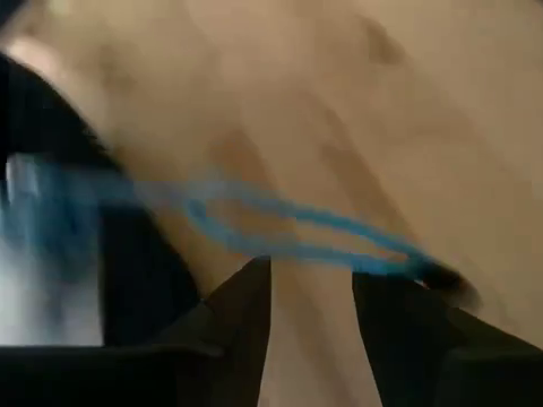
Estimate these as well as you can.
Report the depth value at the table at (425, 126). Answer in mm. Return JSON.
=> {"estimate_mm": 162}
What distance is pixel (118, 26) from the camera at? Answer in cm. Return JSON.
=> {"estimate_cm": 33.3}
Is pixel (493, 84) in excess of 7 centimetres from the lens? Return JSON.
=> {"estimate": true}
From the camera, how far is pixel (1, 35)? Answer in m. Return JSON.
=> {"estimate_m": 0.472}
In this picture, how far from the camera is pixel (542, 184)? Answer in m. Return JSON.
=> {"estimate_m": 0.132}
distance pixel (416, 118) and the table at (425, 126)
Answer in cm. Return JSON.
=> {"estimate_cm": 0.6}
